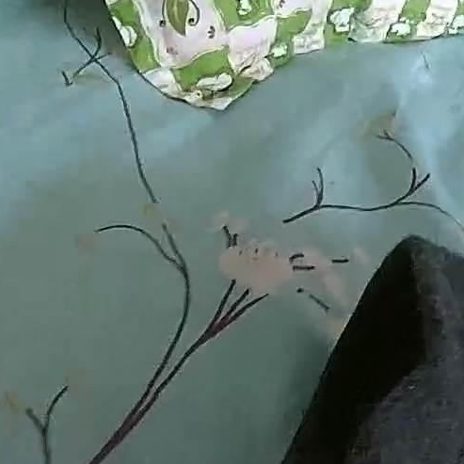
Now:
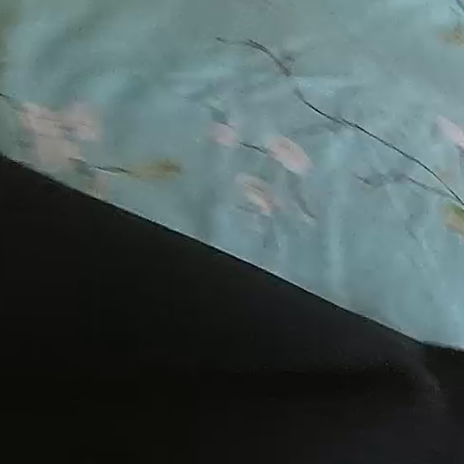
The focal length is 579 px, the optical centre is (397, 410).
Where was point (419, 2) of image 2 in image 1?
out of view
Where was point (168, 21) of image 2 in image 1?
out of view
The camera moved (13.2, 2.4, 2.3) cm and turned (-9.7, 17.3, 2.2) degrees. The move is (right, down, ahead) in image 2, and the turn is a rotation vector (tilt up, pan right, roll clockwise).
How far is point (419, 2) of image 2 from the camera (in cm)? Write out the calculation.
Match in image 1: out of view, so can't triangulate
Depth: about 46.3 cm
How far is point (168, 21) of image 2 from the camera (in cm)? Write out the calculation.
Match in image 1: out of view, so can't triangulate
Depth: about 29.7 cm
